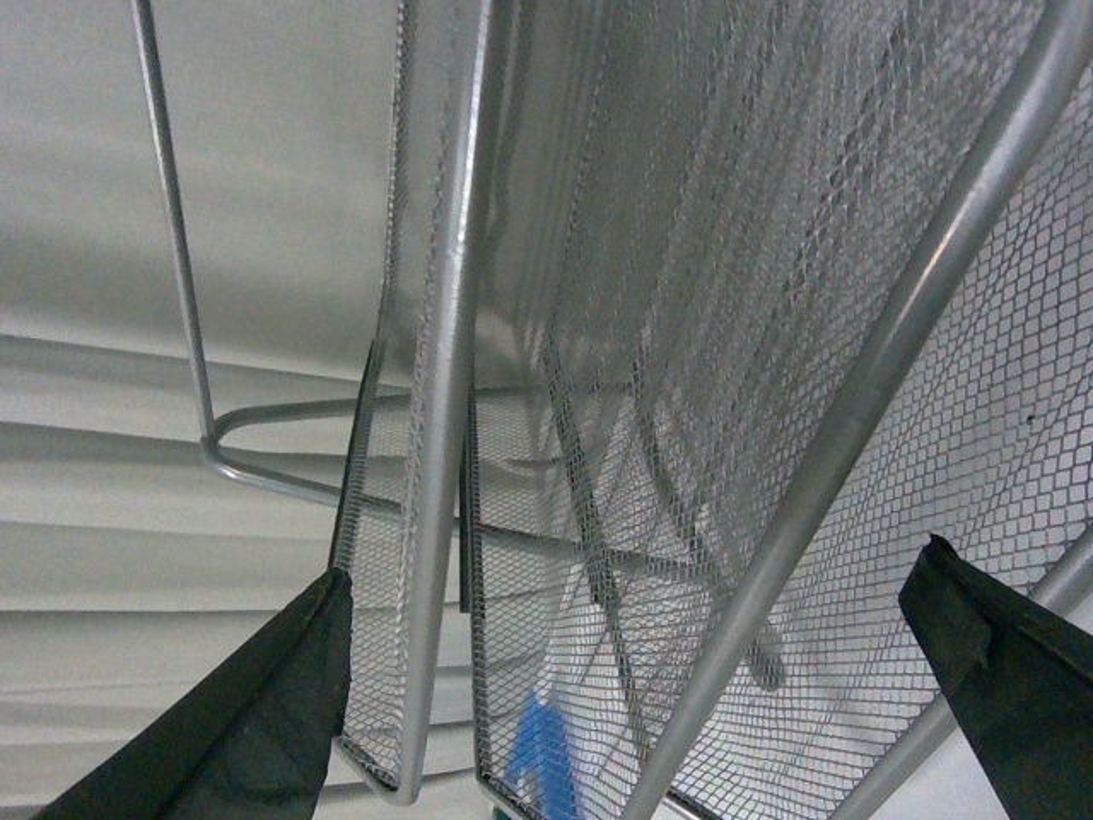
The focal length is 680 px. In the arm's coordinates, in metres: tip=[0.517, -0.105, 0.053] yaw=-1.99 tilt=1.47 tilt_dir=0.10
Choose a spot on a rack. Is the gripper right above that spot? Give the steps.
Rack: pixel (441, 340)
Going straight down, the gripper lands at: (792, 585)
Offset right in the picture ≈ 0.003 m
Offset up in the picture ≈ 0.035 m
Picture right, in the arm's axes = (cos(yaw), sin(yaw)) = (cos(-1.99), sin(-1.99)) = (-0.407, -0.913)
Picture up, in the arm's axes = (-sin(yaw), cos(yaw)) = (0.913, -0.407)
Move = offset right × picture right + offset up × picture up = 0.003 × (-0.407, -0.913) + 0.035 × (0.913, -0.407) = (0.031, -0.017) m
New position = tip + move = (0.517, -0.105) + (0.031, -0.017) = (0.548, -0.122) m
Distance to move = √(0.031² + (-0.017)²) = 0.035 m
Lined up (within 0.02 m)? 0.035 ≥ 0.02, so no
